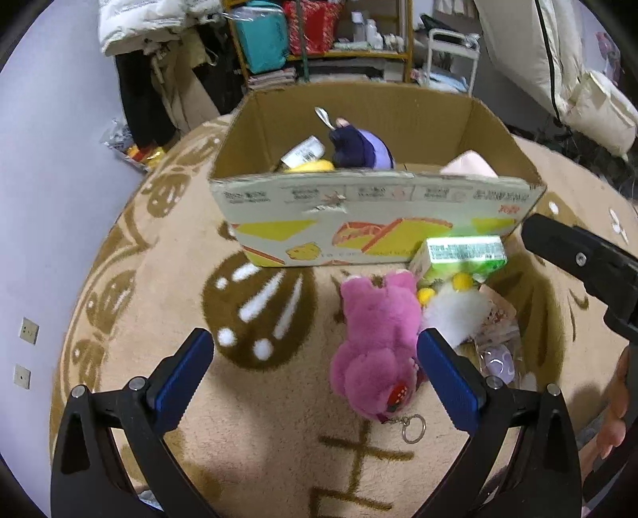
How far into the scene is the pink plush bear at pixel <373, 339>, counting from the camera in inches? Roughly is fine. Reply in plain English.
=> Its depth is about 6 in.
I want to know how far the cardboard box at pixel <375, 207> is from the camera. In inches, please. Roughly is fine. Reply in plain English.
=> Depth: 6 in.
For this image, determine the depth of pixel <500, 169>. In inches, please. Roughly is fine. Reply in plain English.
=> Close to 7 in.
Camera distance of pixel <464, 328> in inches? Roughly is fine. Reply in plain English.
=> That's 6 in.
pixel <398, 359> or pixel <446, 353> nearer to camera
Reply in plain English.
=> That's pixel <446, 353>.
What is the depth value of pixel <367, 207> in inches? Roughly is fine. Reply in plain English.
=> Estimated at 6 in.
